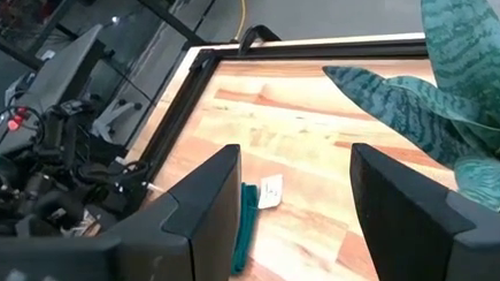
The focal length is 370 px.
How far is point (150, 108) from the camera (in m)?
3.123
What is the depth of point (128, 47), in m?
3.708
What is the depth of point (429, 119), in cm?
27.1
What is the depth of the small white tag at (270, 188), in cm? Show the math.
Physical size ≈ 4.3 cm
Opposite edges: (269, 206), (272, 176)
Size in the image = √((272 - 269)² + (206 - 176)²) = 30 px
Distance = focal length × physical size / size in the image = 370 × 4.3 / 30 = 53.0 cm
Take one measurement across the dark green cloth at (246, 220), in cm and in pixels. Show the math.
Physical size ≈ 11.8 cm
Opposite edges: (240, 273), (251, 185)
Size in the image = √((251 - 240)² + (273 - 185)²) = 89 px
